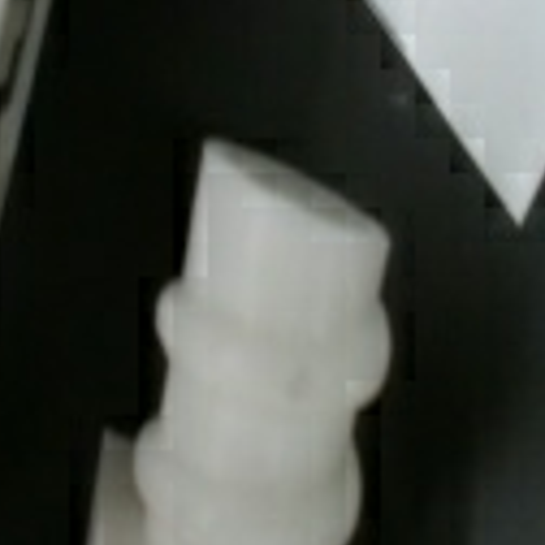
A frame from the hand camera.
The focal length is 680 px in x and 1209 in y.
Operator: So how far away from us is the white leg at x=266, y=369 in this picture? Use cm.
Robot: Close to 6 cm.
Operator: What depth does the camera see the surface at x=49, y=235 at? Use cm.
Robot: It's about 8 cm away.
Operator: Estimate the distance that separates the surface at x=114, y=542 and the white leg at x=266, y=369. Use cm.
Robot: Just about 2 cm.
